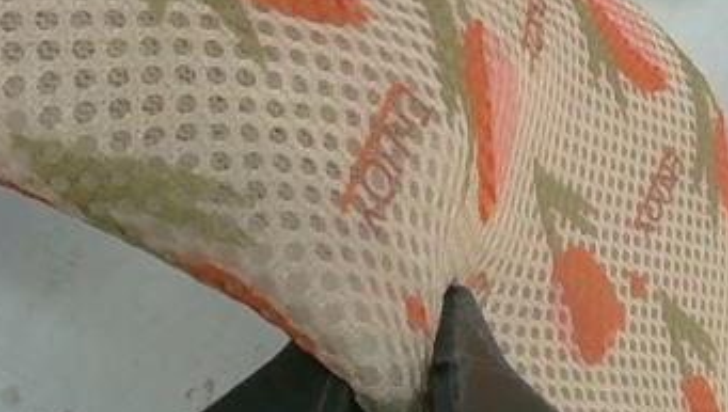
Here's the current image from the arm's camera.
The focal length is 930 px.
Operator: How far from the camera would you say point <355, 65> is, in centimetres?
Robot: Close to 11.4cm.
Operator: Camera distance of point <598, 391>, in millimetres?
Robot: Point <598, 391> sits about 170mm away.
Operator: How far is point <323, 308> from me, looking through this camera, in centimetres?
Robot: Roughly 10.4cm.
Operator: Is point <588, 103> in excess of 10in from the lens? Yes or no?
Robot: no
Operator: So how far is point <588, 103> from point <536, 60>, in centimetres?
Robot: About 2.1cm apart.
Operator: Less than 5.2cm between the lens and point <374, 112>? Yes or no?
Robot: no
